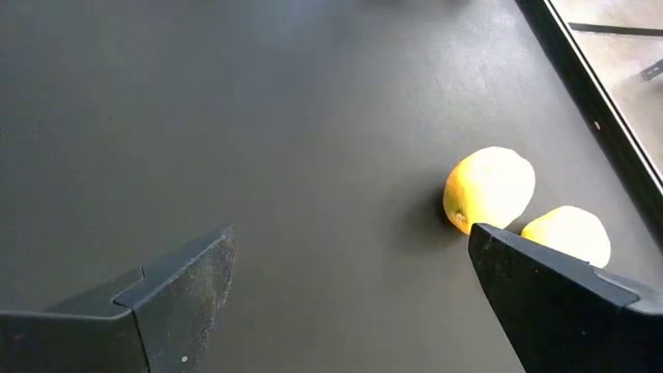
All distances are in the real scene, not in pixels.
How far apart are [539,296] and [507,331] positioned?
1.8 centimetres

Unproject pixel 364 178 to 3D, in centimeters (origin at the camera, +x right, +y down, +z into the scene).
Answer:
(2.5, -0.6, 25.1)

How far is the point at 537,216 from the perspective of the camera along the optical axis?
0.292 m

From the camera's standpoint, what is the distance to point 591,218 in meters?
0.251

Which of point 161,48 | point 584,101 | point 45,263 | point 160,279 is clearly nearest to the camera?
point 160,279

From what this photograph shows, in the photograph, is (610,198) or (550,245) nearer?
(550,245)

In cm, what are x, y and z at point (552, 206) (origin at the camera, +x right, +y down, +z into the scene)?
(20.2, 1.8, 30.3)

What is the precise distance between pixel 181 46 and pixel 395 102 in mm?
174

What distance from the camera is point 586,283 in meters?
0.067

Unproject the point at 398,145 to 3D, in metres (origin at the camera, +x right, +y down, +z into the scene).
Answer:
(0.055, -0.034, 0.273)

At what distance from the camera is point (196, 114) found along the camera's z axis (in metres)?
0.228

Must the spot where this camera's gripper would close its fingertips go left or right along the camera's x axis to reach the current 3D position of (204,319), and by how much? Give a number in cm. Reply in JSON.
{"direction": "left", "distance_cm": 4.2}

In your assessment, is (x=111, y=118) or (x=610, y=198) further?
(x=610, y=198)

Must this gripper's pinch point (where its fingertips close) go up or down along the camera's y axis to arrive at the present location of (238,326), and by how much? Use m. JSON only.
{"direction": "down", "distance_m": 0.060}

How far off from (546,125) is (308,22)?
26.2cm

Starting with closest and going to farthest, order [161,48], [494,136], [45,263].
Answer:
[45,263]
[161,48]
[494,136]

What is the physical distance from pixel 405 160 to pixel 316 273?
11.7 centimetres

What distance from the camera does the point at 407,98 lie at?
0.296 m

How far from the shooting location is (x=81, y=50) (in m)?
0.220

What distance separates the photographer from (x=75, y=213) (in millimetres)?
183

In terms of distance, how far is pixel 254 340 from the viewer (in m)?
0.188

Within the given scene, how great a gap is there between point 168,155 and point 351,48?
182 mm

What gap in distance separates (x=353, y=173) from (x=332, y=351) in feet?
0.395

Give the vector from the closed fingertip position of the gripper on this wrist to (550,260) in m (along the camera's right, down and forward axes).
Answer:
(0.041, -0.001, -0.031)

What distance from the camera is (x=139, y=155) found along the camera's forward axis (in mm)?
206

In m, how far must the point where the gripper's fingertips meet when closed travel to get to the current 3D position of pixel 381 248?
0.129

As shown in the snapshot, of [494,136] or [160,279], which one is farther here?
[494,136]
